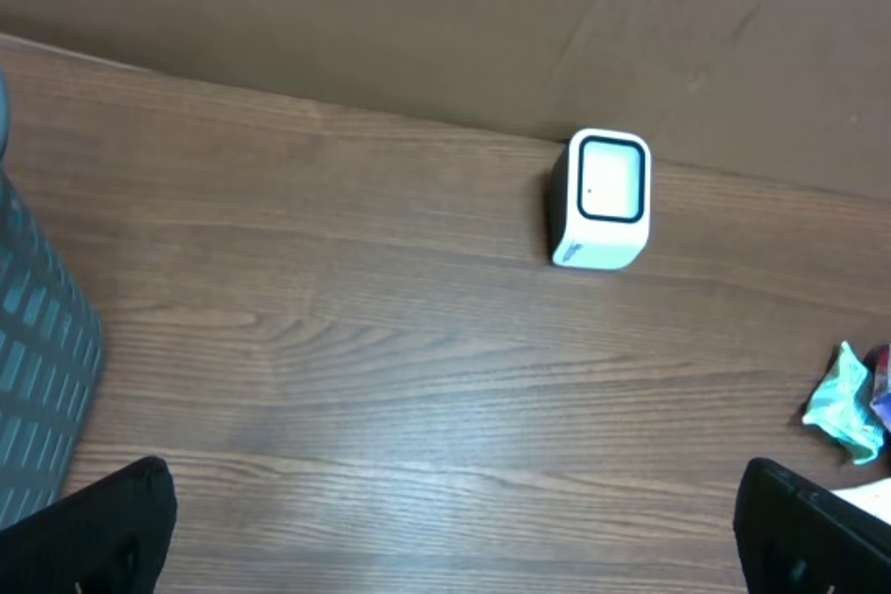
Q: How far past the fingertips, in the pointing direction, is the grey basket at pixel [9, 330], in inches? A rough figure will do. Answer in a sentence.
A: Along the gripper's pointing direction, the grey basket at pixel [9, 330] lies ahead of the fingertips by 7 in.
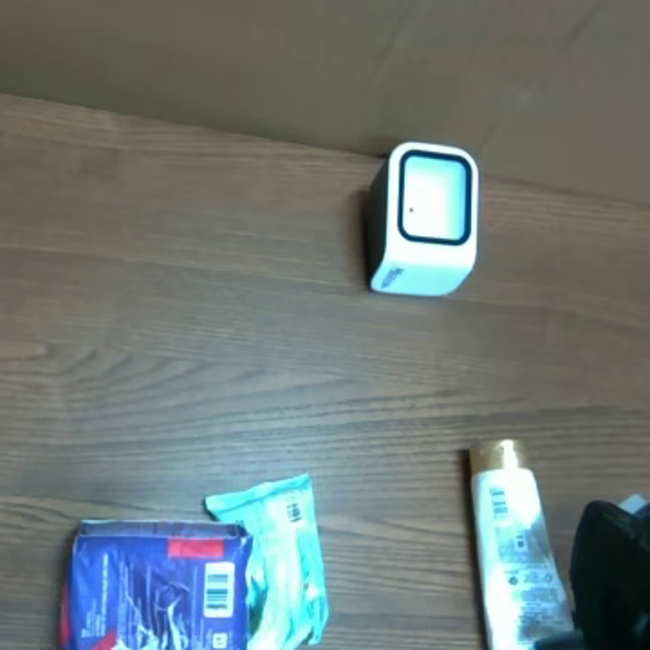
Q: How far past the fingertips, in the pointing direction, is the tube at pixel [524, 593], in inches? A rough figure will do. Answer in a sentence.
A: Along the gripper's pointing direction, the tube at pixel [524, 593] lies ahead of the fingertips by 10 in.
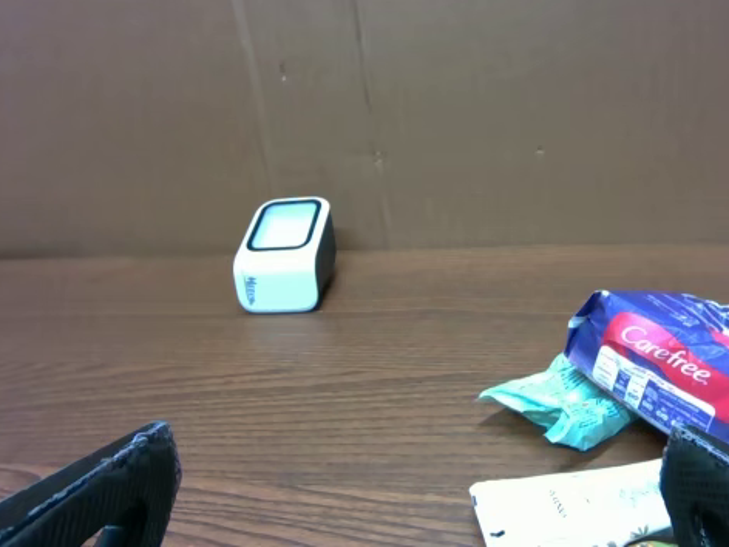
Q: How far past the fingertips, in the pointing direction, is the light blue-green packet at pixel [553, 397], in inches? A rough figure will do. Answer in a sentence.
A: Along the gripper's pointing direction, the light blue-green packet at pixel [553, 397] lies ahead of the fingertips by 8 in.
